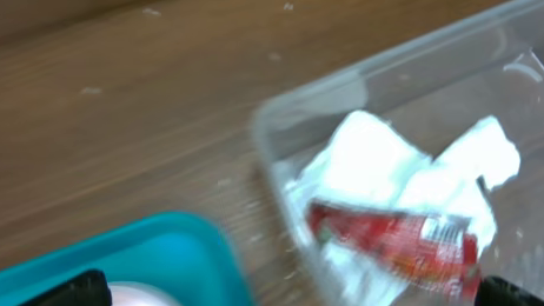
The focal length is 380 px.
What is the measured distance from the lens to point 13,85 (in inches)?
13.48

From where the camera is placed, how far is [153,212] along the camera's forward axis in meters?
0.311

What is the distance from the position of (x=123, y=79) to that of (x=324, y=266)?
23.7cm

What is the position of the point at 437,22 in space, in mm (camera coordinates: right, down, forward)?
(168, -132, 377)

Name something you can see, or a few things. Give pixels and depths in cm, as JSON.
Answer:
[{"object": "red wrapper", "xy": [393, 243], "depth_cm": 27.3}]

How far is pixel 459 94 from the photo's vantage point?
353 mm

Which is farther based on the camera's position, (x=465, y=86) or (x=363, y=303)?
(x=465, y=86)

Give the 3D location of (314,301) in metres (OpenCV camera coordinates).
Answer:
(0.033, 0.115, 0.292)

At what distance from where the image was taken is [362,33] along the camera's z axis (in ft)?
1.216

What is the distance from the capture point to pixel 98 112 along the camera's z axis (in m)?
0.337

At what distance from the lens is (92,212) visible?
310mm

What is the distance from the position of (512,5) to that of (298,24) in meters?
0.183

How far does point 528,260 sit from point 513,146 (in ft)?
0.334

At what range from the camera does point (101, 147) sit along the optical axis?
0.327m

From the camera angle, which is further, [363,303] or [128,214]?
[128,214]

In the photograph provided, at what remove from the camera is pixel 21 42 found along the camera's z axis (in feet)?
1.167

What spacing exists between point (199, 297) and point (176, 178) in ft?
0.315

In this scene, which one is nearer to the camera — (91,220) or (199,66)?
(91,220)
